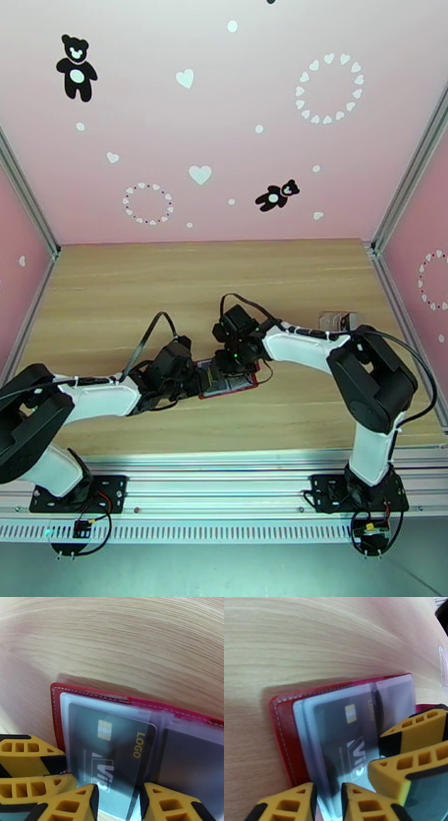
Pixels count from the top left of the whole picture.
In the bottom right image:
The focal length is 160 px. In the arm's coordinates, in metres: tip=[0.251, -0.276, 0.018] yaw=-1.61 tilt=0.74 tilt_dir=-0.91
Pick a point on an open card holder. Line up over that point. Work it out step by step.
Open card holder: at (282, 729)
Where the gripper would land: (328, 786)
Gap right in the image ≈ -0.027 m
Gap up in the image ≈ 0.039 m
Image right, in the arm's axes = (cos(yaw), sin(yaw)) = (cos(-1.61), sin(-1.61)) = (-0.039, -0.999)
Image up, in the arm's axes = (-sin(yaw), cos(yaw)) = (0.999, -0.039)
Move = gap right × image right + gap up × image up = -0.027 × (-0.039, -0.999) + 0.039 × (0.999, -0.039) = (0.040, 0.025) m
Goal = tip + move = (0.251, -0.276) + (0.040, 0.025) = (0.291, -0.251) m
Distance to move = √(0.040² + 0.025²) = 0.047 m
Lined up already (within 0.02 m)? 0.047 ≥ 0.02, so no
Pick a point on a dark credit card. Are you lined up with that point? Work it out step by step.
Dark credit card: at (343, 740)
Where the gripper would land: (328, 786)
Gap right in the image ≈ 0.010 m
Gap up in the image ≈ 0.030 m
Image right, in the arm's axes = (cos(yaw), sin(yaw)) = (cos(-1.61), sin(-1.61)) = (-0.039, -0.999)
Image up, in the arm's axes = (-sin(yaw), cos(yaw)) = (0.999, -0.039)
Move = gap right × image right + gap up × image up = 0.010 × (-0.039, -0.999) + 0.030 × (0.999, -0.039) = (0.030, -0.011) m
Goal = tip + move = (0.251, -0.276) + (0.030, -0.011) = (0.281, -0.287) m
Distance to move = √(0.030² + (-0.011)²) = 0.032 m
Lined up (within 0.02 m)? 0.032 ≥ 0.02, so no
